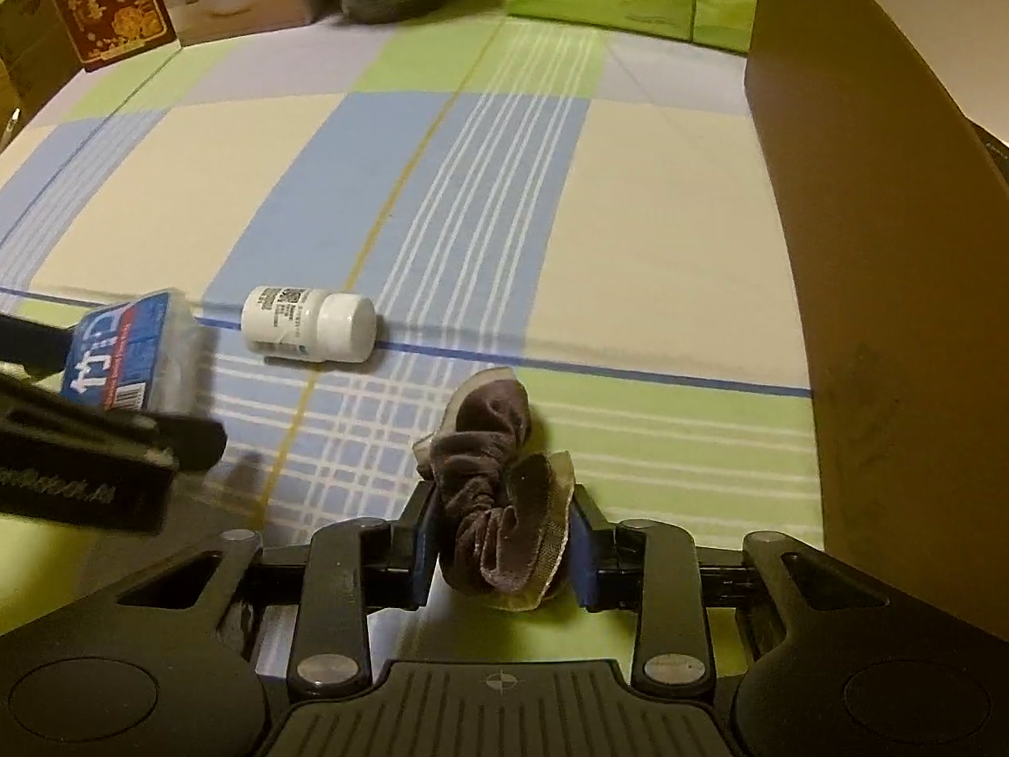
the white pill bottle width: 0.03 m
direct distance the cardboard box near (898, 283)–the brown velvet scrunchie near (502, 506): 0.12 m
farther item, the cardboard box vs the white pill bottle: the white pill bottle
